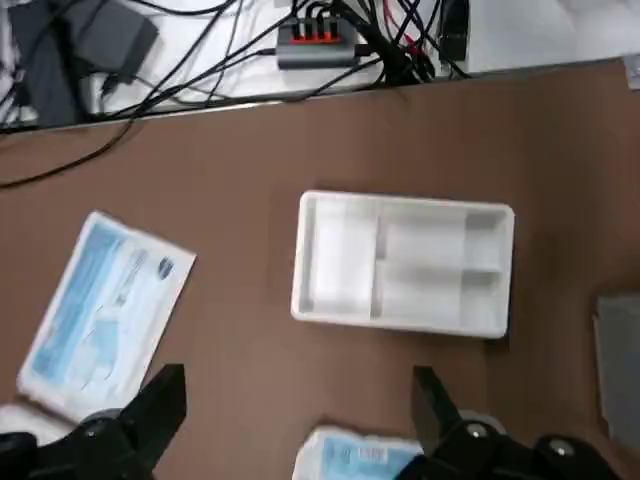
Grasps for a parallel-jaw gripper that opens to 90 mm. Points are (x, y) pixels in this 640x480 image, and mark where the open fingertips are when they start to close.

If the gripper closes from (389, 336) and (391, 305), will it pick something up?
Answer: Yes

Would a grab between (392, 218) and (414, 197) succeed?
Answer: No

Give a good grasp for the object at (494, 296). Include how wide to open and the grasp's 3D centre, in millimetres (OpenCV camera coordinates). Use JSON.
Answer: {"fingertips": [[402, 222], [404, 192]], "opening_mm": 36, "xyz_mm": [96, -44, 455]}

